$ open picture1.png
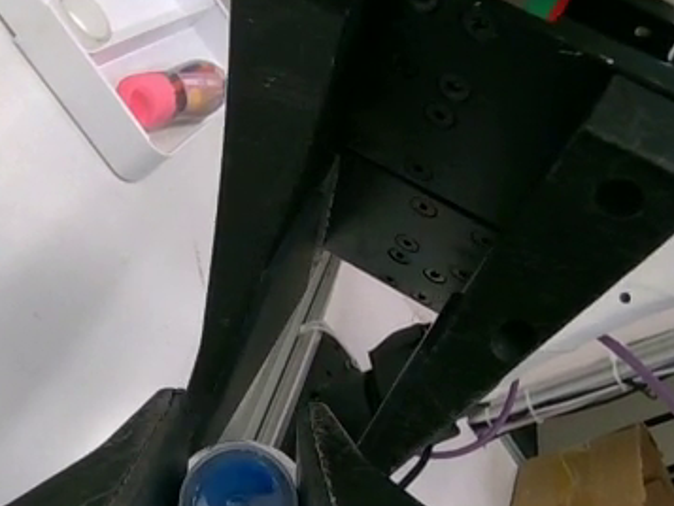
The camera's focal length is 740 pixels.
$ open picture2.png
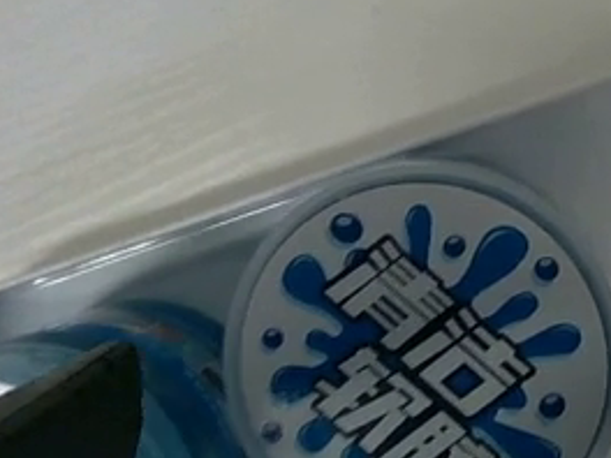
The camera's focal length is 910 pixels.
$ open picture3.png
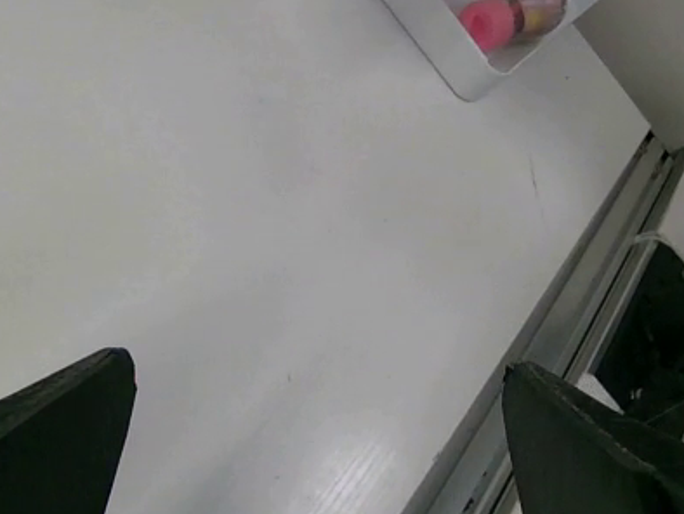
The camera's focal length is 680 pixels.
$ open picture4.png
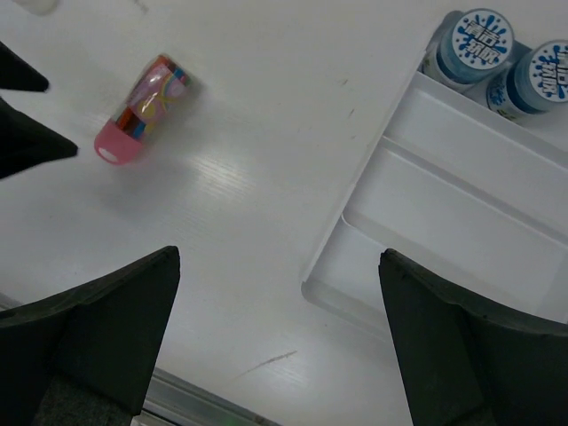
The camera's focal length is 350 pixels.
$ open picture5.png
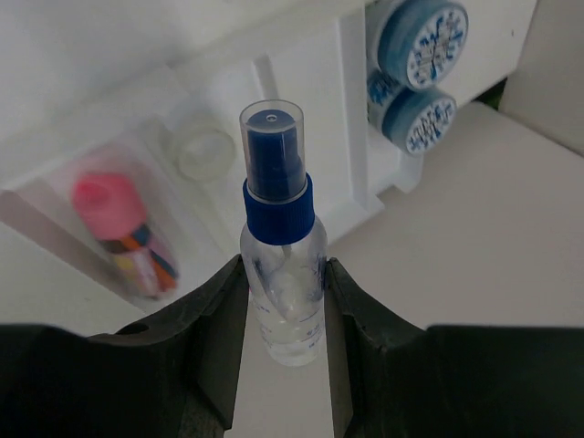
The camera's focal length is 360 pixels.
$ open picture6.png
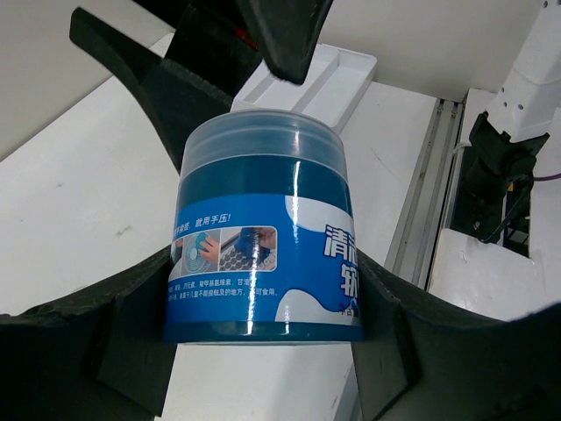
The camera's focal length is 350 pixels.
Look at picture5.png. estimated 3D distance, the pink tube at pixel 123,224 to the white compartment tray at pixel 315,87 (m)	0.195
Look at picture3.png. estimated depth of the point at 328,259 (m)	0.456
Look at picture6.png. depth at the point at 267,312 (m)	0.087
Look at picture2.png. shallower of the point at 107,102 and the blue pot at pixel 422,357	blue pot at pixel 422,357
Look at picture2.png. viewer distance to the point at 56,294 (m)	0.231
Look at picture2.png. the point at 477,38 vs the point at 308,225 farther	point at 477,38
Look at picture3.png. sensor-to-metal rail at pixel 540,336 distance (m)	0.543
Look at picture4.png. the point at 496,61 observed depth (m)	0.334
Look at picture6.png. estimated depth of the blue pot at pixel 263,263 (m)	0.092
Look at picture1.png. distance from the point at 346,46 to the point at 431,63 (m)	0.016
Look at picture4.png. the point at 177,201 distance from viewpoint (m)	0.409
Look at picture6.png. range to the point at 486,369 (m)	0.051
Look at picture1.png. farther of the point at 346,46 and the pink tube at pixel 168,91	pink tube at pixel 168,91
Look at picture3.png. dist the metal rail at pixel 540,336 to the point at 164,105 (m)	0.333
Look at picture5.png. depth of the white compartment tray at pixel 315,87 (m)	0.319
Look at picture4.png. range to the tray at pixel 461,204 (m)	0.403
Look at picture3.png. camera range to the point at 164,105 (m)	0.432
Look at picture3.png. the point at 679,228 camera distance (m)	0.692
